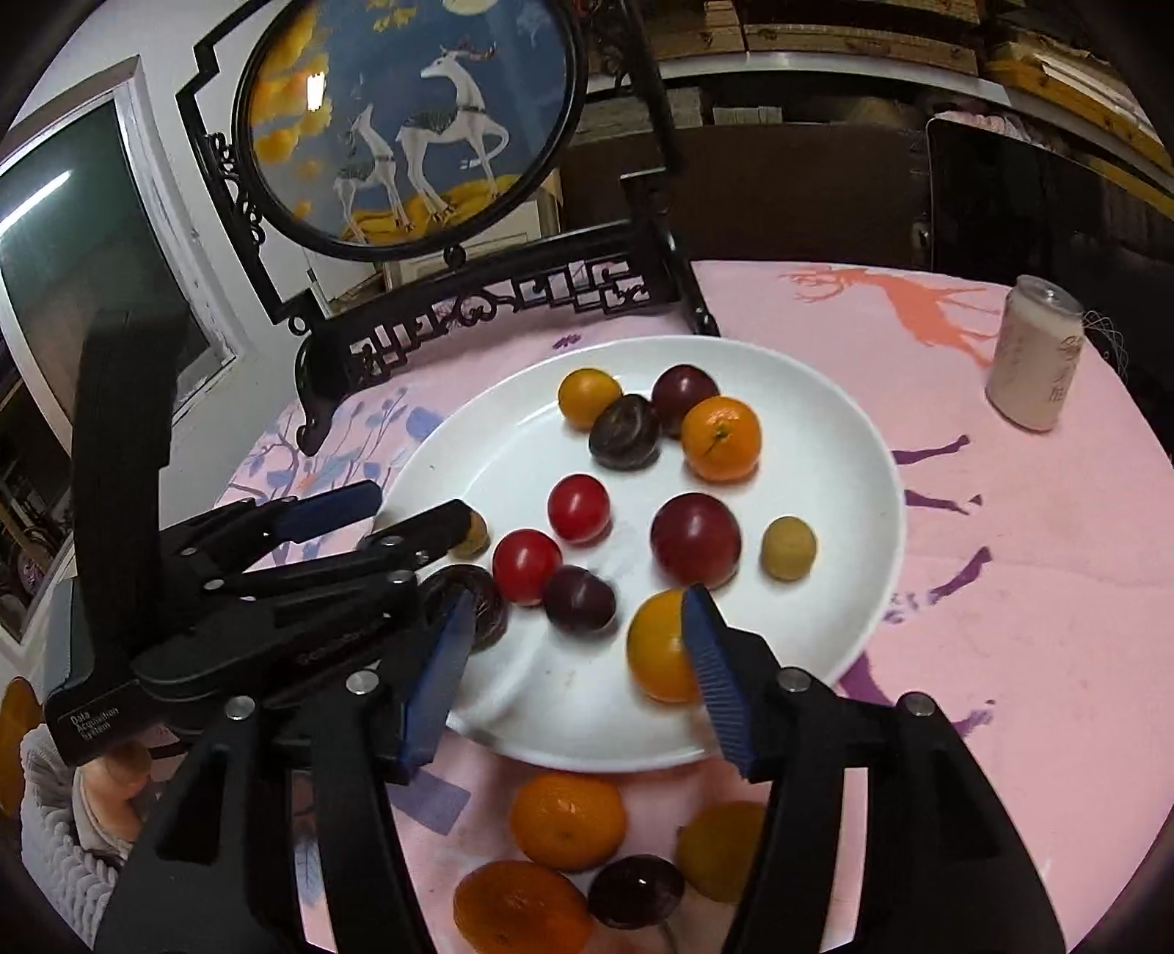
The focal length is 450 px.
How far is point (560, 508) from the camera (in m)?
0.205
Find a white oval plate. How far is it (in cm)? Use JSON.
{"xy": [552, 700], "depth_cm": 16.1}
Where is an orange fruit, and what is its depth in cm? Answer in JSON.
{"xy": [569, 823], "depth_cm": 11.0}
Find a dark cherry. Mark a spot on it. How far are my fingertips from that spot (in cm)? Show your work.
Where the fingertips would meet: at (584, 604), depth ≈ 12.9 cm
Dark cherry: at (625, 435), depth ≈ 23.3 cm
Ahead = object depth - fingertip depth = 23.3 - 12.9 = 10.4 cm
Right of the fingertips ≈ 2.2 cm
Down from the fingertips ≈ -5.9 cm
Distance = sqrt(ahead^2 + right^2 + down^2) = sqrt(10.4^2 + 2.2^2 + (-5.9)^2) = 12.2 cm
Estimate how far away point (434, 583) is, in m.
0.188
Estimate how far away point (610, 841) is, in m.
0.108
